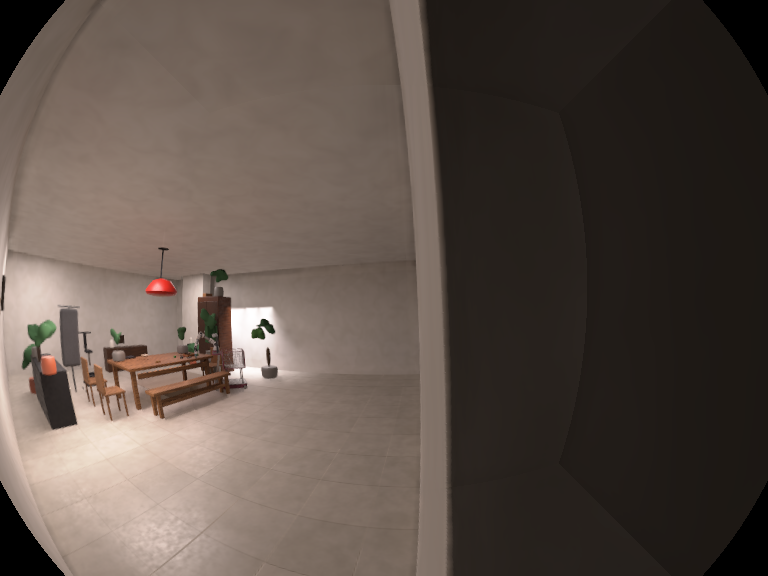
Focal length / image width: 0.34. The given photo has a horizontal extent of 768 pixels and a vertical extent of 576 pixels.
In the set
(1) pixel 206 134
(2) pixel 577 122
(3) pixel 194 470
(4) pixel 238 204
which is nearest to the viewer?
(2) pixel 577 122

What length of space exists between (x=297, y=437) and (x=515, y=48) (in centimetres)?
390.1

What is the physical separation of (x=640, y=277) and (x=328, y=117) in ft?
6.48

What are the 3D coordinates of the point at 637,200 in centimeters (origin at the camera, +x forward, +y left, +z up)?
(8.2, -13.1, 4.5)

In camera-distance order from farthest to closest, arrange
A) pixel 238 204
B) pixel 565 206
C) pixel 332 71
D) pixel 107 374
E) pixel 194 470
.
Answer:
pixel 107 374 > pixel 238 204 > pixel 194 470 > pixel 332 71 > pixel 565 206

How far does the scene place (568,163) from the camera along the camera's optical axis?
0.14 m

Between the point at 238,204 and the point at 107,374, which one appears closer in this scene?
the point at 238,204

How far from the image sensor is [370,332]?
6.96 meters

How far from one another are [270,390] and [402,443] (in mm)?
3571

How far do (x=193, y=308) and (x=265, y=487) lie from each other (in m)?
7.68

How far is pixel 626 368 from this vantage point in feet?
0.31

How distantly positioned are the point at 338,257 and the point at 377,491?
5252mm

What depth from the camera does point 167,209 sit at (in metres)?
2.49

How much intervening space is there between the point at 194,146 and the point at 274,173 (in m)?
0.87

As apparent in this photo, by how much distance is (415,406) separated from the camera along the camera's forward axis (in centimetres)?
425.9

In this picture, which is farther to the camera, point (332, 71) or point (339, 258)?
point (339, 258)

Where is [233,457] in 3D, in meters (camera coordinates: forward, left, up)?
(2.237, 1.781, -2.006)

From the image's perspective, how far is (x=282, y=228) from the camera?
3.89 metres

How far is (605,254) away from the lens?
11.8cm

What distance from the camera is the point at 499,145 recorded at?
0.28 m

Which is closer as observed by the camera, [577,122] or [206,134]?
[577,122]

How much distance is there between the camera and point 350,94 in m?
1.34

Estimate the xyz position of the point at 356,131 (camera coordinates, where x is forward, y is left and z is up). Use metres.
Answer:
(1.745, 0.213, 1.211)
